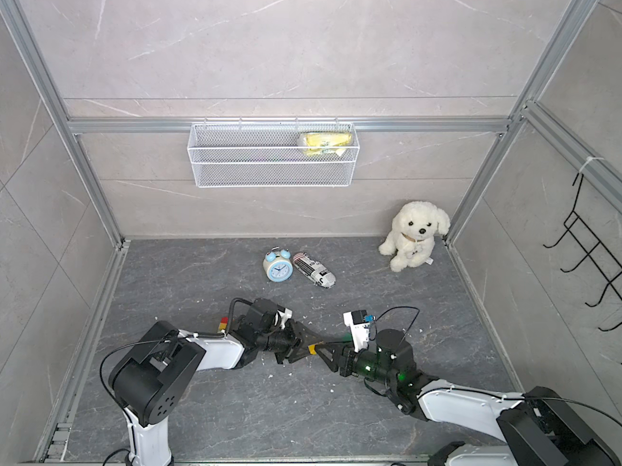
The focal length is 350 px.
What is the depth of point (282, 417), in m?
0.849
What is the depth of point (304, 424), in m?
0.836
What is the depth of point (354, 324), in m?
0.792
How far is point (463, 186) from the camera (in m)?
1.110
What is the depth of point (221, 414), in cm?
85.2
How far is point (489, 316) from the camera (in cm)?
108.9
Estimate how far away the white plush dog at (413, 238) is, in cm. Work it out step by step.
Endpoints: (396, 272), (430, 203)
True size ≈ 23.8 cm
Size in pixels = √((430 − 396)² + (272 − 203)²) = 77 px
Depth = focal length × true size / size in pixels = 350 × 23.8 / 77 = 108.2 cm
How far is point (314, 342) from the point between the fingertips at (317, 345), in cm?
4.7
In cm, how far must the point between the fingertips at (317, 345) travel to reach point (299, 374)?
9.9
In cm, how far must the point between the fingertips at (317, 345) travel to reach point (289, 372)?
11.2
